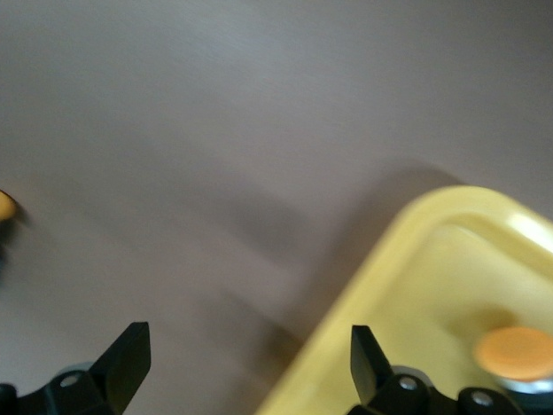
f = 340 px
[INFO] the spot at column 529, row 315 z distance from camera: 19.8 cm
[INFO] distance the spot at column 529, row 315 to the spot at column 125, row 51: 29.3 cm
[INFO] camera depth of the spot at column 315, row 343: 19.5 cm
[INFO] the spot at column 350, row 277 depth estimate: 21.4 cm
